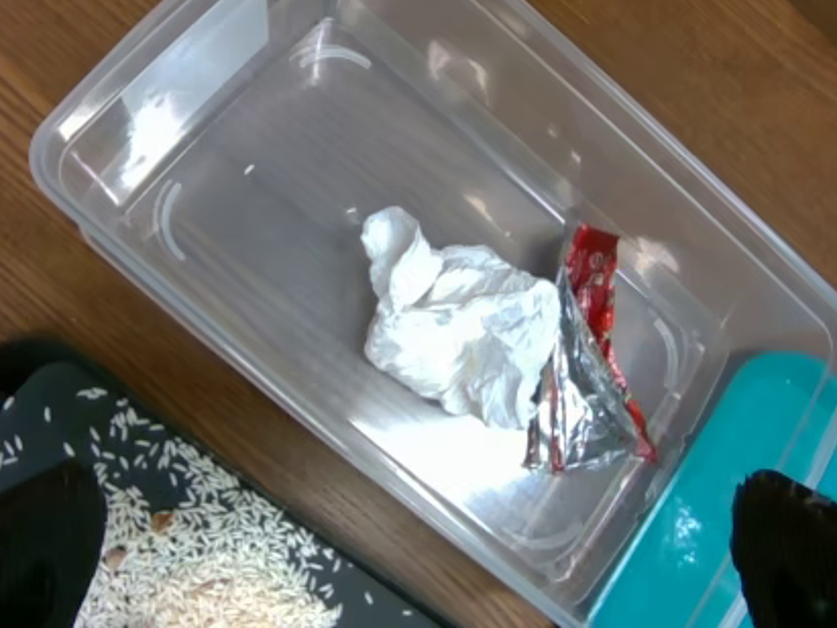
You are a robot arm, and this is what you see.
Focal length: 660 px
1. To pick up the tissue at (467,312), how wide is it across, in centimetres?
9 cm
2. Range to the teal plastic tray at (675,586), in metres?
0.36 m
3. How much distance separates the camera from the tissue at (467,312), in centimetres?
32 cm
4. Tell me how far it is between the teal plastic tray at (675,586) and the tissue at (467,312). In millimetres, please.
197 mm
